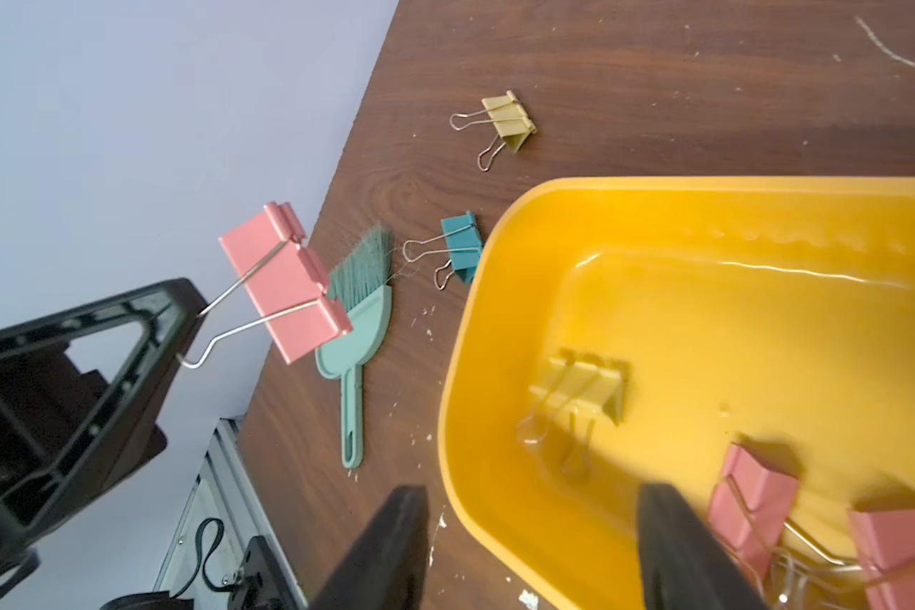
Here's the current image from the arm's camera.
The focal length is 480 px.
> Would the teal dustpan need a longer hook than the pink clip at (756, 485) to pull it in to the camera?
Yes
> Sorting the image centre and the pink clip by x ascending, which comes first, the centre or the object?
The centre
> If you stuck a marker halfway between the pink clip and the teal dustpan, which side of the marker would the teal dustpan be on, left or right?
Left
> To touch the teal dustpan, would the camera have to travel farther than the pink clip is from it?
Yes
